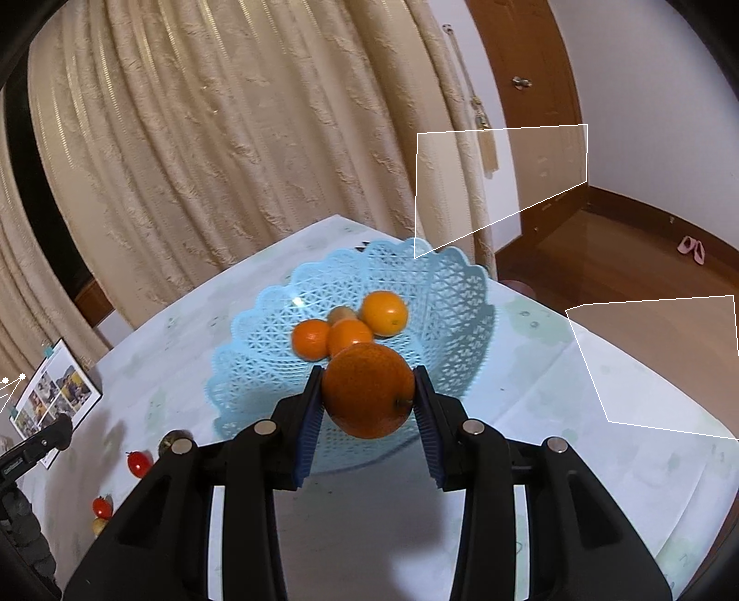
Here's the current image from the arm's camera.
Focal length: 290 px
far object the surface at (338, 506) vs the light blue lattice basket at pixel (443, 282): The light blue lattice basket at pixel (443, 282).
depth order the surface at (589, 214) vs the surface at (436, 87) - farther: The surface at (589, 214).
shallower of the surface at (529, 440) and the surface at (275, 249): The surface at (529, 440).
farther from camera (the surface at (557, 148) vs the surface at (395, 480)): The surface at (557, 148).
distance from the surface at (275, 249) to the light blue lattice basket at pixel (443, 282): 14.7 inches.
